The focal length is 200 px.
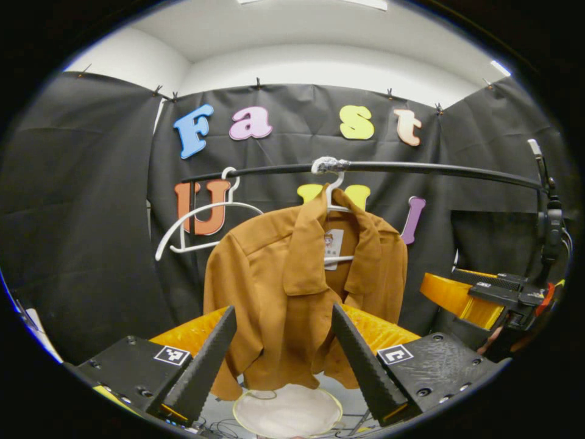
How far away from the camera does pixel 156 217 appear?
2.820 ft

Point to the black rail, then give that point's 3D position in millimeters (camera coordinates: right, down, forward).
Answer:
(415, 167), at (185, -89, 241)

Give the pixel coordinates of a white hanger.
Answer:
(331, 207)

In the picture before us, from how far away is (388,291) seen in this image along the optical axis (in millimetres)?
310

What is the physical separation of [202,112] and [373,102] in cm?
92.7

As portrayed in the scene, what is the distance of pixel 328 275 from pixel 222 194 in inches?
27.79

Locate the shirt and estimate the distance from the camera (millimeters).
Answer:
[298,292], 265 millimeters

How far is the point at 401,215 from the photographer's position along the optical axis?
84.4 cm

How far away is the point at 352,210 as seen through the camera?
0.974 feet

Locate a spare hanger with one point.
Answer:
(195, 222)

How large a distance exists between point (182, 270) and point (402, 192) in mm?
1214

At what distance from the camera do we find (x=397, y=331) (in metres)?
0.083

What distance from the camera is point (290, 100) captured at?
0.833m

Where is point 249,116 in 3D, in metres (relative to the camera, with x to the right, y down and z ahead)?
(-0.208, -0.585, 0.836)

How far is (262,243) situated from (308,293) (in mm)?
109

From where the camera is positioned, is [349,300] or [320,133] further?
[320,133]

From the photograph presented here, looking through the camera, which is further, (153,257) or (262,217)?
(153,257)

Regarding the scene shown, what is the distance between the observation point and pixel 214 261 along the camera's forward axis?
0.267 metres

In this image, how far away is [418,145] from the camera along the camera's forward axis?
0.782 m

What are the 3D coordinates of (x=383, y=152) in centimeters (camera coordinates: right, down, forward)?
(45.8, -38.5, 85.3)

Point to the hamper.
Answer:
(287,411)
